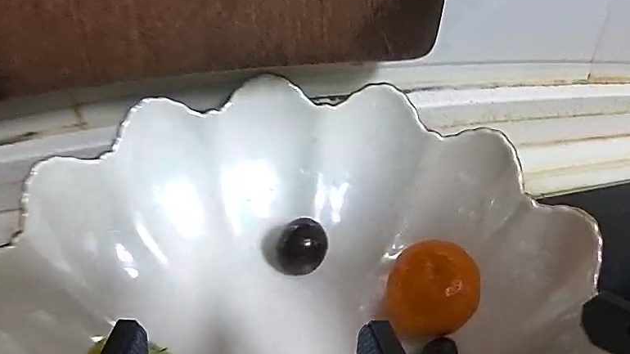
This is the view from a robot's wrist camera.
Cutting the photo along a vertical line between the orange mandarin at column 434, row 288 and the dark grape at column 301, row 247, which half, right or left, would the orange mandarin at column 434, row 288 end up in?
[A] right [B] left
[A] right
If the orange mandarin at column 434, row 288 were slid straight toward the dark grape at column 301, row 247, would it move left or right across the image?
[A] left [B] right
[A] left
